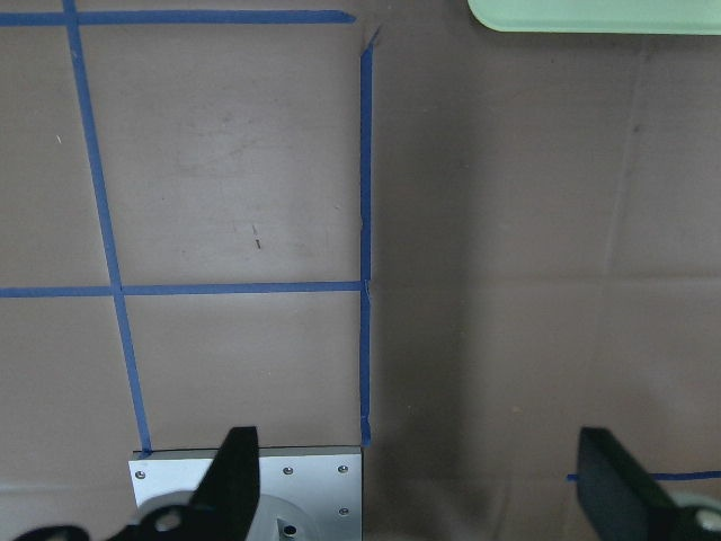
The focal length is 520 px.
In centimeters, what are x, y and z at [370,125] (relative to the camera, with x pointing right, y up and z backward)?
(0.4, 12.3, -44.7)

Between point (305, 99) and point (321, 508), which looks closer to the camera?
point (305, 99)

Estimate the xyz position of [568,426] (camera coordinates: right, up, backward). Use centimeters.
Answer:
(22.4, -17.3, -57.5)

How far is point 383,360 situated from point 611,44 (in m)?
0.351

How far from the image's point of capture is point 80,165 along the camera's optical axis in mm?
443

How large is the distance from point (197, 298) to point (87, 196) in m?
0.129

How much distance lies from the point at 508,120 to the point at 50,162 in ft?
1.294

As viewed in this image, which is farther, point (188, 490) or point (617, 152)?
point (188, 490)

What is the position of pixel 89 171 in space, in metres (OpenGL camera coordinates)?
(-0.236, 0.084, -0.446)

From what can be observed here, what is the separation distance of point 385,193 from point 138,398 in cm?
32.5

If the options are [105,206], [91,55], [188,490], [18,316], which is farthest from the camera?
[188,490]

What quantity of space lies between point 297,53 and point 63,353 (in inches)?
14.19

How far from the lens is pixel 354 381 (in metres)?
0.536

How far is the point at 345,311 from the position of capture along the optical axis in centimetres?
50.8

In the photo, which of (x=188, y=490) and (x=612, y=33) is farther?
(x=188, y=490)

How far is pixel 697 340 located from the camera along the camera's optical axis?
54.7 cm

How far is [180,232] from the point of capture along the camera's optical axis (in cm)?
46.9

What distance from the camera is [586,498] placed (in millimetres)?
140

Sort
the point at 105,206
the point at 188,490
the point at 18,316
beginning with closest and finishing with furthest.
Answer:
the point at 105,206, the point at 18,316, the point at 188,490

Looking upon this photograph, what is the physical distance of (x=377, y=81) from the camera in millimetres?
435

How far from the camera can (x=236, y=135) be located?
1.451 ft

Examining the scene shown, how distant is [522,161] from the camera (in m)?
0.467

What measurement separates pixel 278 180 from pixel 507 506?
456 millimetres
